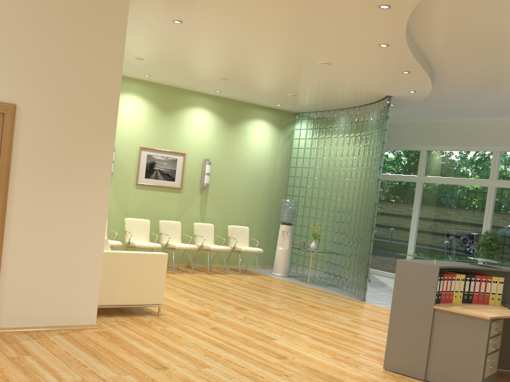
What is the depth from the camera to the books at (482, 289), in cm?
610.9
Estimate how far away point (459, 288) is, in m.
5.973
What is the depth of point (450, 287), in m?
5.909
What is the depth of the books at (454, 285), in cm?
597.2
